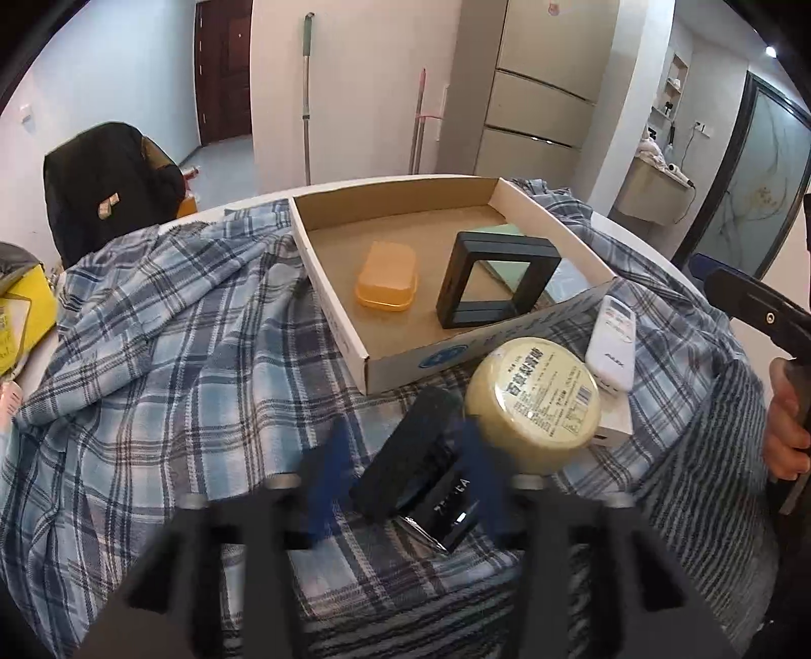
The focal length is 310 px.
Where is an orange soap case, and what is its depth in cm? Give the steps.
Position in the image: (388, 277)
Opposite edges: (361, 271), (416, 282)
Apparent size = sqrt((416 - 361)^2 + (282 - 271)^2) = 56 px
Real size: about 4.0 cm
Depth = focal length * real size / apparent size = 310 * 4.0 / 56 = 22.1 cm
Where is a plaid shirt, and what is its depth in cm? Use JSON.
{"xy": [152, 355], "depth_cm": 17.2}
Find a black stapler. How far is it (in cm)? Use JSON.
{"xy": [416, 456], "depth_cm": 12.5}
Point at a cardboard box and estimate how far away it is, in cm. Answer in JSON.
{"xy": [355, 350], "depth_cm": 14.9}
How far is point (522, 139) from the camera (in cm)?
99.3
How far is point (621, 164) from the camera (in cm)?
118.9
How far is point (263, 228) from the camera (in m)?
0.27
